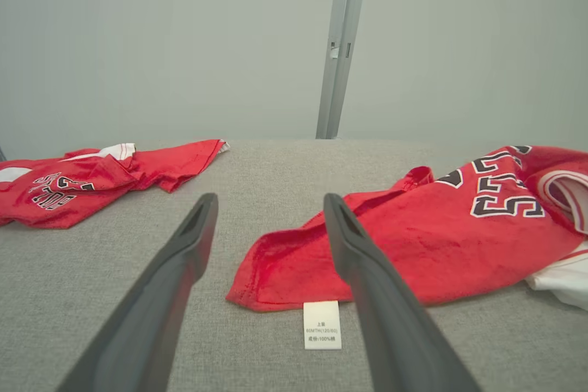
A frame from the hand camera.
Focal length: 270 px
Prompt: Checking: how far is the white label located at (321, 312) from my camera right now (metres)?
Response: Around 0.194 m

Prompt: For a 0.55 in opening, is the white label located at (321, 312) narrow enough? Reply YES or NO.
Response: NO

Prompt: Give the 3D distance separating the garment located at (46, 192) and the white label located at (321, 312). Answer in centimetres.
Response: Around 29.4 cm

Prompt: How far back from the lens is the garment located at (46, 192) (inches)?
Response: Around 10.7 in

